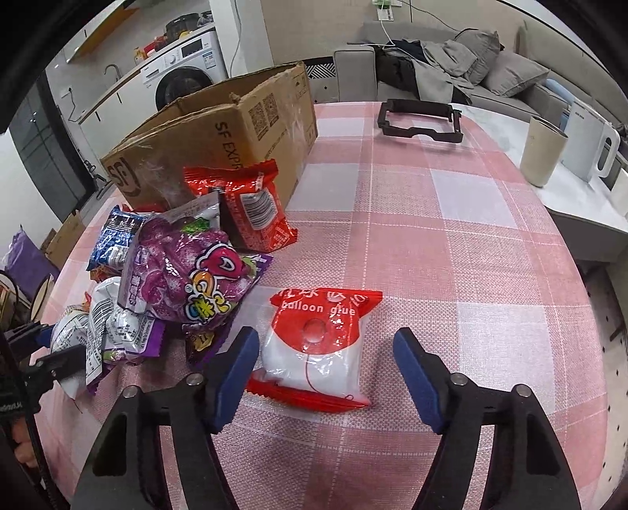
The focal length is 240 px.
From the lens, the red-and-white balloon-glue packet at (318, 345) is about 115 millimeters away.
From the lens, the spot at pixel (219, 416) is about 62 millimeters away.
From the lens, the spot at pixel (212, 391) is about 67 millimeters away.
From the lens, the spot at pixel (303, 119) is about 222 millimeters away.
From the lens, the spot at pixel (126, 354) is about 94 millimeters away.
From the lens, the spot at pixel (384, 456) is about 99 millimeters away.
